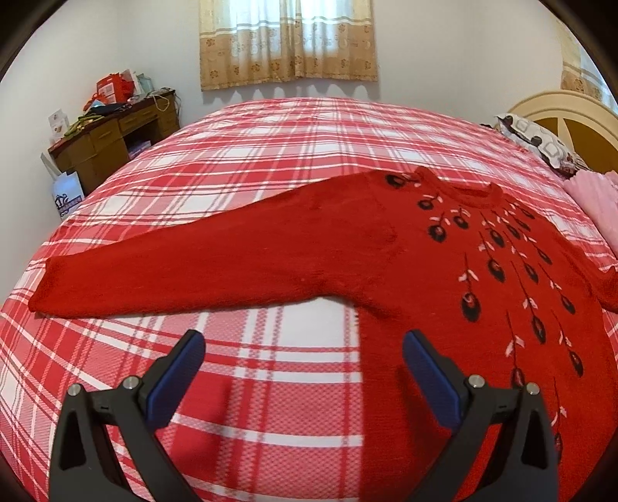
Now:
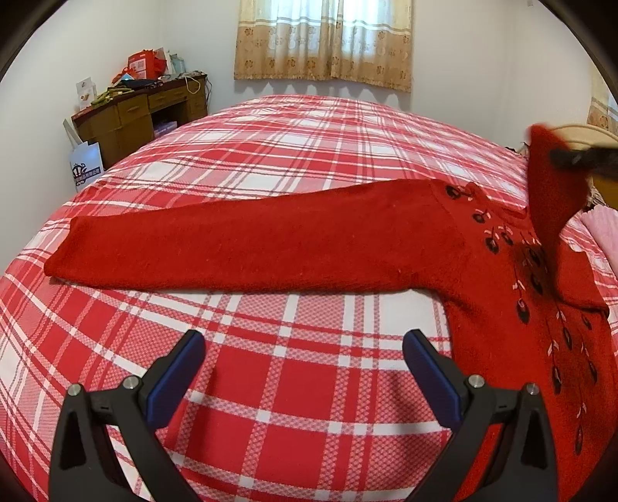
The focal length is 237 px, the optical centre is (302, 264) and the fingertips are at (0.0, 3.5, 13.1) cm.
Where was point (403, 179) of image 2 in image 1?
[338, 176]
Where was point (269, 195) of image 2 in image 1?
[202, 216]
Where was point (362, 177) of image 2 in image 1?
[296, 181]
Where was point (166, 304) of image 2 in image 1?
[114, 327]
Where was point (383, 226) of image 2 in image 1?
[300, 232]
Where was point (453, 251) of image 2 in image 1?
[376, 249]
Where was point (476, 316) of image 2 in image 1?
[393, 321]
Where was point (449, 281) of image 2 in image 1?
[361, 284]
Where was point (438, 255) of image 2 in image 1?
[356, 255]
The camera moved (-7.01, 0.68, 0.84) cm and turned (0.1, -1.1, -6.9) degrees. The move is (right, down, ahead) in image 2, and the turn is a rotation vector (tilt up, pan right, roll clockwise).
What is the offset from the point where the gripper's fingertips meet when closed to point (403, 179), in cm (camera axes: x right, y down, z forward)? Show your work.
Same point in image 1: (338, 176)
Lens distortion: too large to triangulate
Depth ≈ 27.4 cm
Right of the camera ≈ 13.2 cm
Down from the camera ≈ -11.0 cm
From the fingertips = (right, down, depth) − fingertips = (13.2, -11.0, 27.4) − (0.0, 3.5, 13.1) = (13.2, -14.5, 14.3) cm
Is that point where the fingertips would close? no
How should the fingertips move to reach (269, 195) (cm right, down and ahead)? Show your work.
Same point in image 1: (202, 216)
Lens distortion: too large to triangulate
Depth ≈ 25.4 cm
Right of the camera ≈ -3.6 cm
Down from the camera ≈ -7.6 cm
From the fingertips = (right, down, depth) − fingertips = (-3.6, -7.6, 25.4) − (0.0, 3.5, 13.1) = (-3.6, -11.1, 12.3) cm
Is that point where the fingertips would close? no
